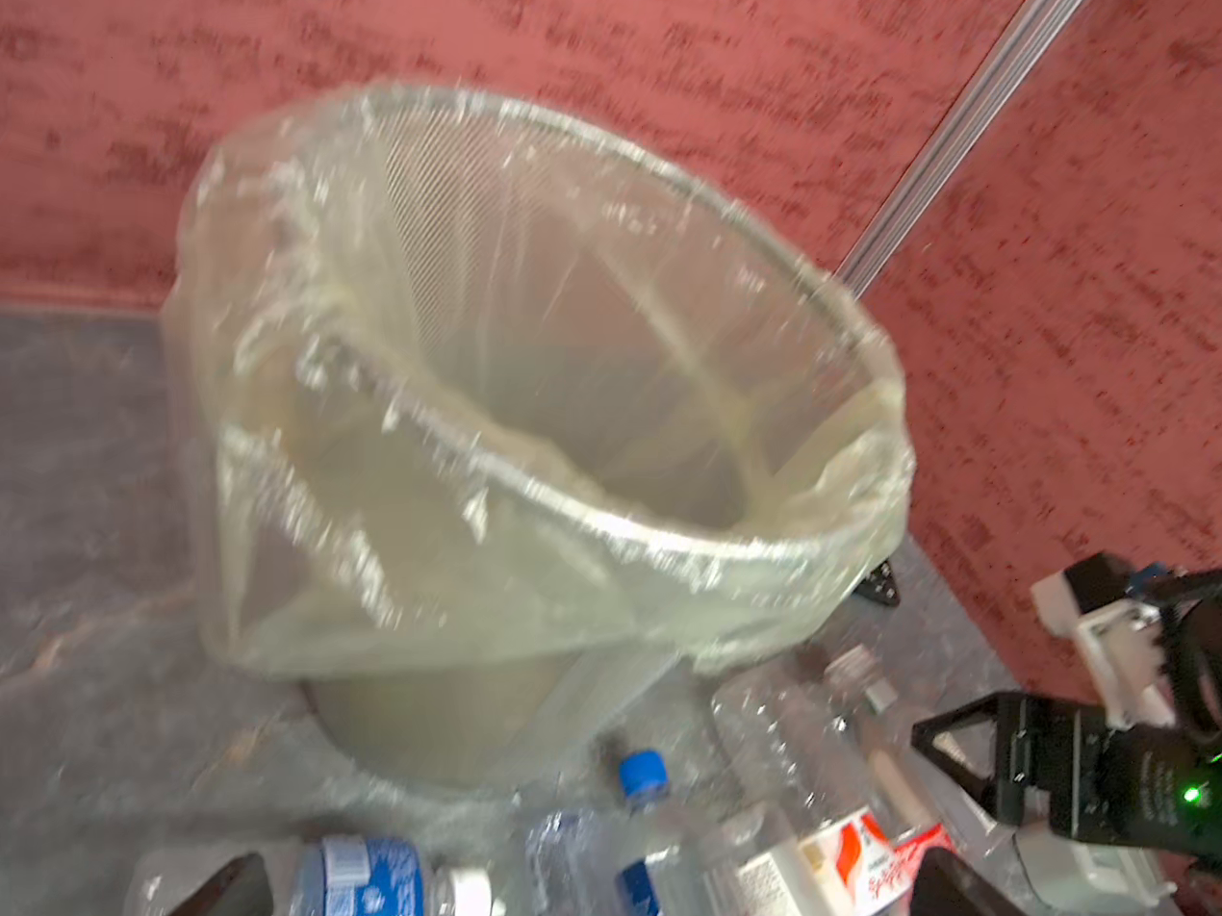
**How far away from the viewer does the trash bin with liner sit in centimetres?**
Approximately 39.2 centimetres.

